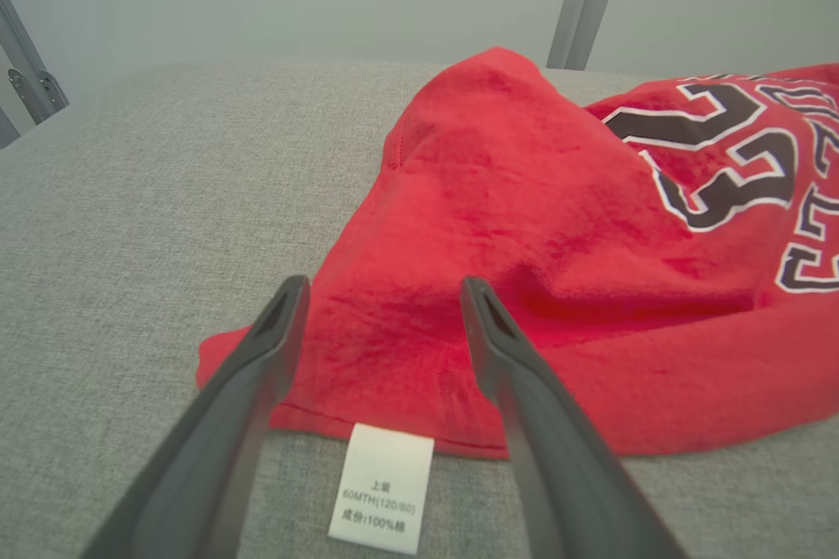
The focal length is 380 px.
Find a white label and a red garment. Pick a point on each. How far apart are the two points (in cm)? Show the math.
White label: pixel (389, 455), depth ≈ 11.9 cm
Red garment: pixel (686, 296), depth ≈ 13.4 cm
Offset in the image plane ≈ 11.8 cm
Depth offset = 13.4 - 11.9 = 1.5 cm
Total distance = √(offset in the image plane² + depth offset²) = √(11.8² + 1.5²) = 11.9 cm
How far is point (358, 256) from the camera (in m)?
0.138
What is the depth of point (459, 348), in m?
0.132
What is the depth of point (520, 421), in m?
0.069
